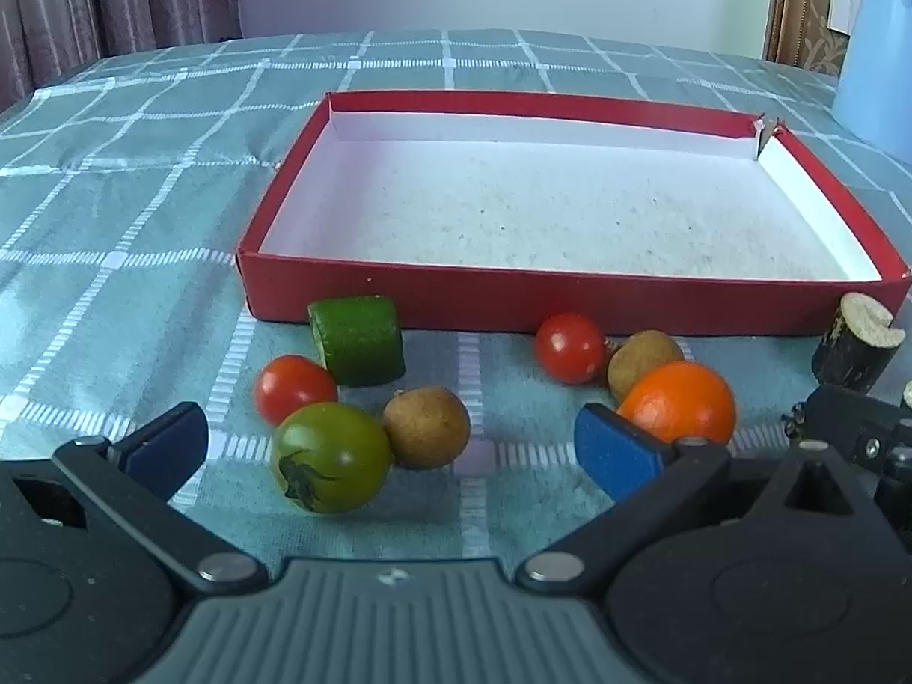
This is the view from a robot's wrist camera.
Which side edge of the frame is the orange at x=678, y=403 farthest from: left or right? Left.
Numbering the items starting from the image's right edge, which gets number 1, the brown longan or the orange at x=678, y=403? The orange.
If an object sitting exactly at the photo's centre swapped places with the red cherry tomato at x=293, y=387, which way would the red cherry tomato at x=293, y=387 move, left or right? Right.
